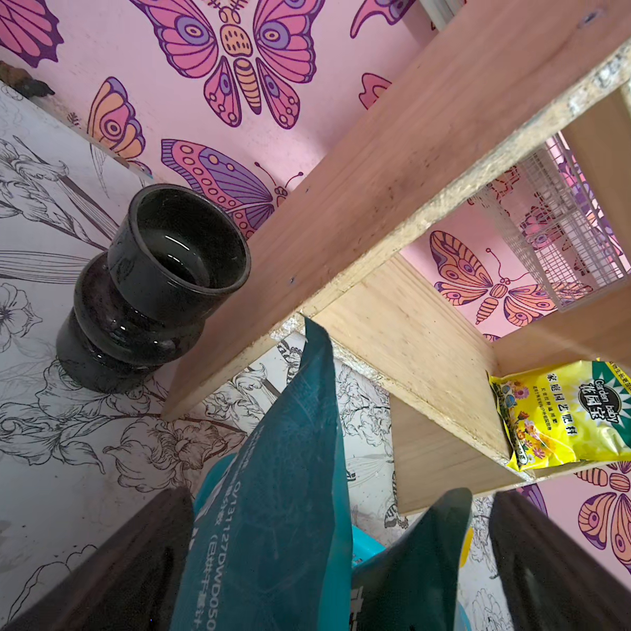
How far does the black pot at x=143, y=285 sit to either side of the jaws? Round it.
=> left by 0.13 meters
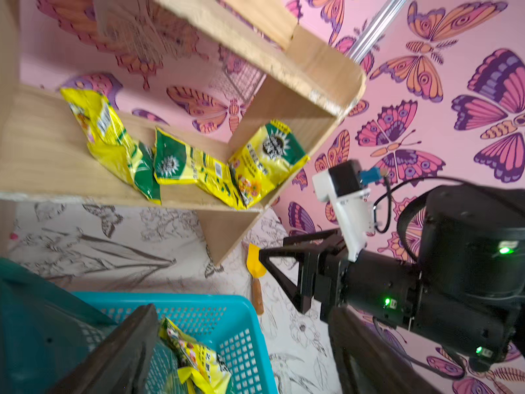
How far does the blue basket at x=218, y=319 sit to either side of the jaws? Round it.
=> left by 0.05 meters
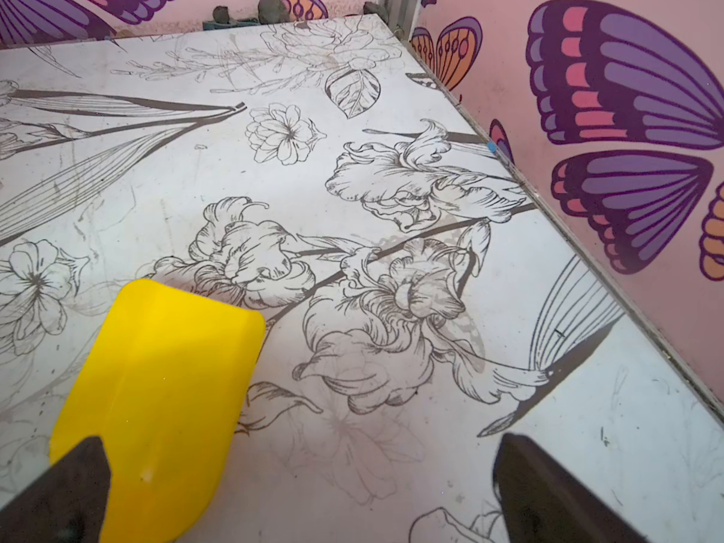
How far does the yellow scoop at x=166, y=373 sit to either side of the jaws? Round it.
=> left by 0.06 meters
